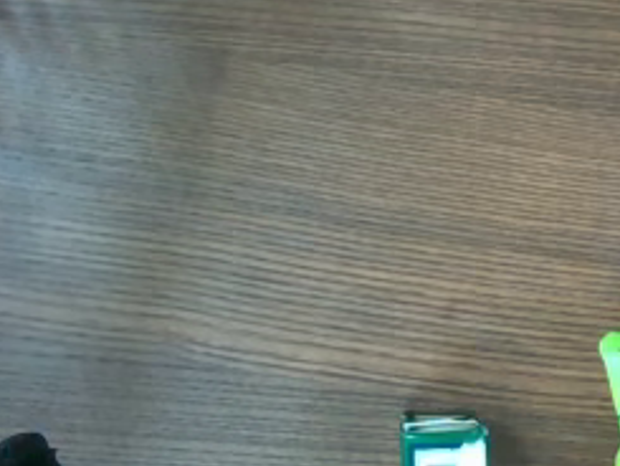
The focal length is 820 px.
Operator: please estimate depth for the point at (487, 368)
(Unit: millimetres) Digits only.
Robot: 267
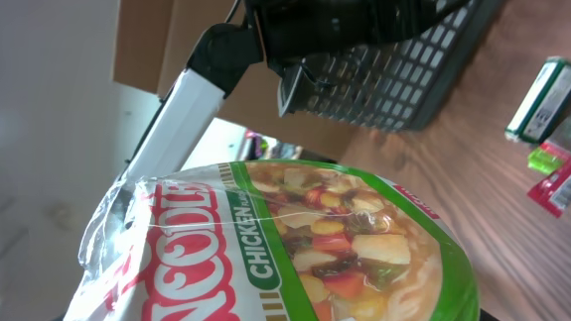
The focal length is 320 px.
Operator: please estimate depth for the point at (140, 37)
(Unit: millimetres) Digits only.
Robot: 925
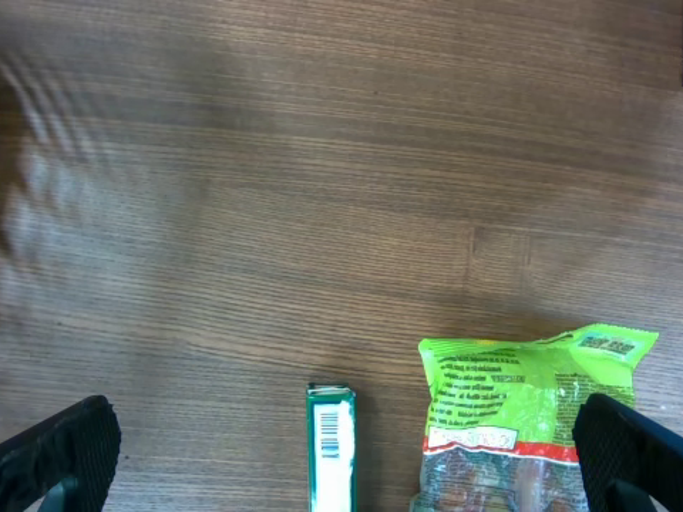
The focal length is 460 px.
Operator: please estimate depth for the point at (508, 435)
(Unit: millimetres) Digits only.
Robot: 240
